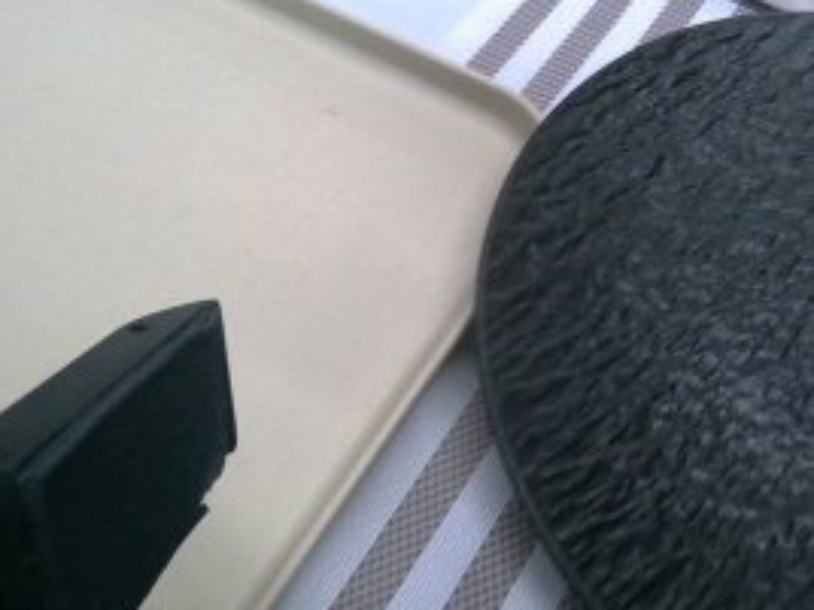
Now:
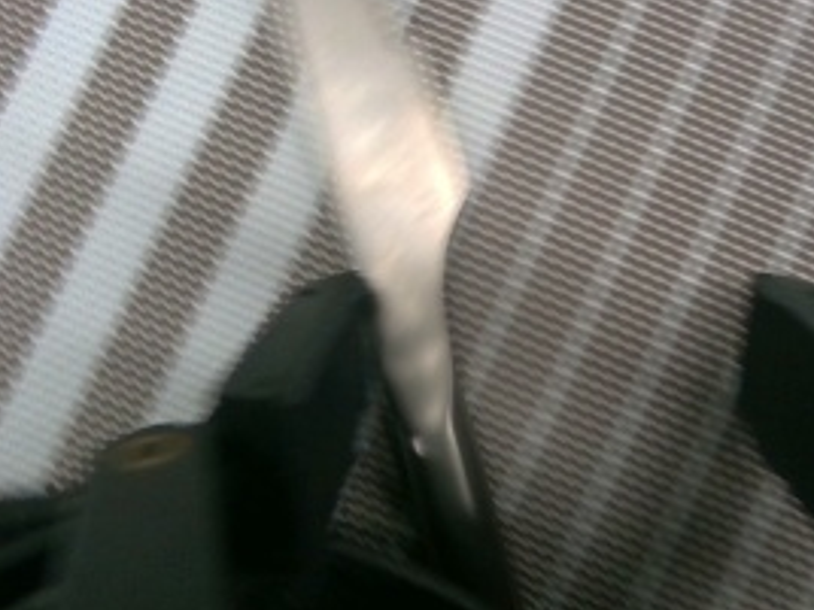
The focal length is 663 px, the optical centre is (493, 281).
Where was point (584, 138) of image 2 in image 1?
out of view
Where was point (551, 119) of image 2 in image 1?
out of view
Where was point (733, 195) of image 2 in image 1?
out of view
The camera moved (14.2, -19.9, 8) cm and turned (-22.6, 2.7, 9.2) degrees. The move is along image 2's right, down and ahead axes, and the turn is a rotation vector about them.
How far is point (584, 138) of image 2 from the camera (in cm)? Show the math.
In image 1: out of view, so can't triangulate
Depth ≈ 12.5 cm
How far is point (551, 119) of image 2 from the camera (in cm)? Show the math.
In image 1: out of view, so can't triangulate
Depth ≈ 12.5 cm
